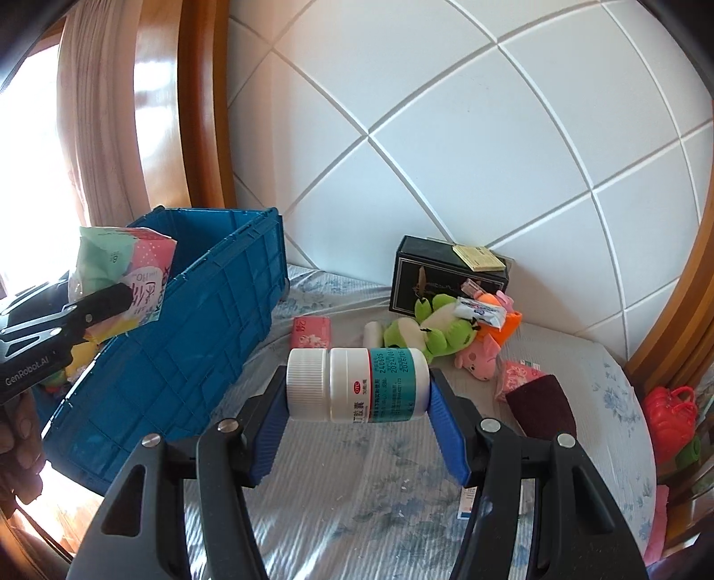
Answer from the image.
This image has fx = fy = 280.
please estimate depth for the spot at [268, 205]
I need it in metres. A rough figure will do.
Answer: In this image, the depth of the spot at [268, 205] is roughly 0.84 metres.
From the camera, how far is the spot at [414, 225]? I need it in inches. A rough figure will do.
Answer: The distance from the camera to the spot at [414, 225] is 28 inches.
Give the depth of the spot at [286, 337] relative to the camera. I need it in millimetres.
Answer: In this image, the depth of the spot at [286, 337] is roughly 659 millimetres.
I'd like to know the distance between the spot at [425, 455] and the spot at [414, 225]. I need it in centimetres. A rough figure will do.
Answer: The 3D distance between the spot at [425, 455] and the spot at [414, 225] comes to 57 centimetres.
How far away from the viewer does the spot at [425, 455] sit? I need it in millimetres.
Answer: The estimated depth of the spot at [425, 455] from the camera is 441 millimetres.
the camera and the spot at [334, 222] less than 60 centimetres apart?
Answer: no
